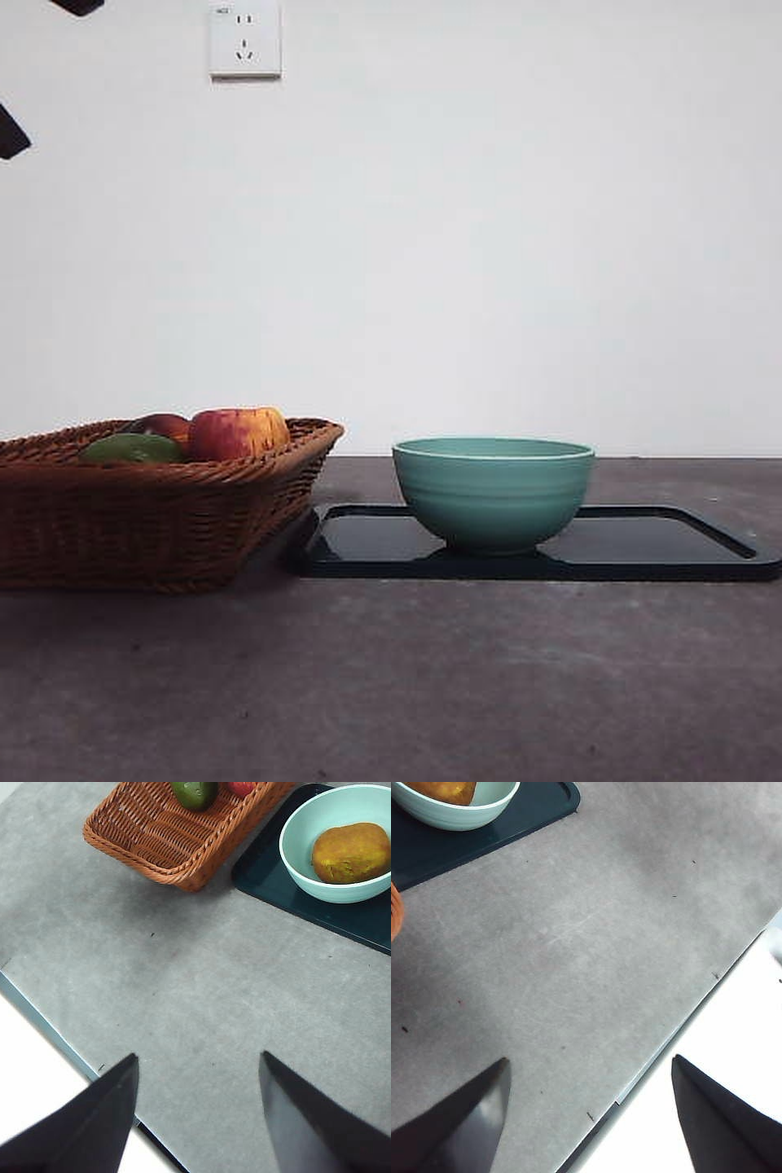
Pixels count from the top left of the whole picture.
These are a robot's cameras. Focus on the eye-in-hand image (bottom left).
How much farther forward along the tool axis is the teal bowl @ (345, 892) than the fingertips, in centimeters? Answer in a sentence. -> Along where the gripper points, the separation between its tips and the teal bowl @ (345, 892) is 21.4 cm.
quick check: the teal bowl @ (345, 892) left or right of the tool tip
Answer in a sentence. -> In the photo, the teal bowl @ (345, 892) is found to the right of the gripper.
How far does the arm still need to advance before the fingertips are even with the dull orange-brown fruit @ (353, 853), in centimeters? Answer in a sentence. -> The forward distance from the fingertips along the gripper's pointing direction to the dull orange-brown fruit @ (353, 853) is 24.1 cm.
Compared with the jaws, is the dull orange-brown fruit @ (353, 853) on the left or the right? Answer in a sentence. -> From the hand's current position, the dull orange-brown fruit @ (353, 853) is to the right.
